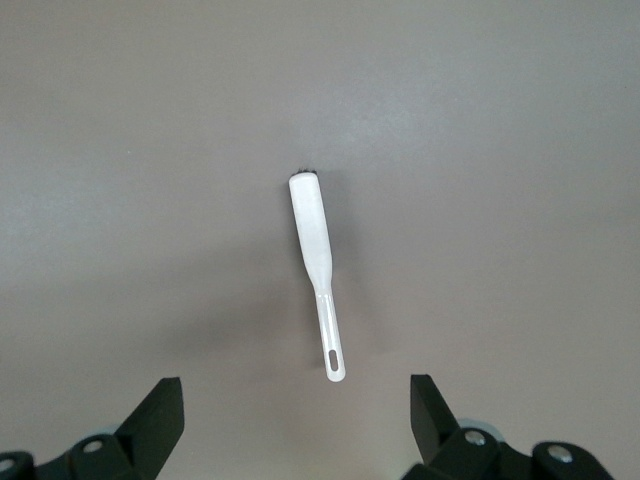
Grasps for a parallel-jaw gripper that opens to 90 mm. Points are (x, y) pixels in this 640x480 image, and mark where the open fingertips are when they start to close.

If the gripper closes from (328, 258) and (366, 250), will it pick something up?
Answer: No

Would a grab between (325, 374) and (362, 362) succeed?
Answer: No

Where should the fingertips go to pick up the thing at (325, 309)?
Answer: [[301, 272], [339, 265]]

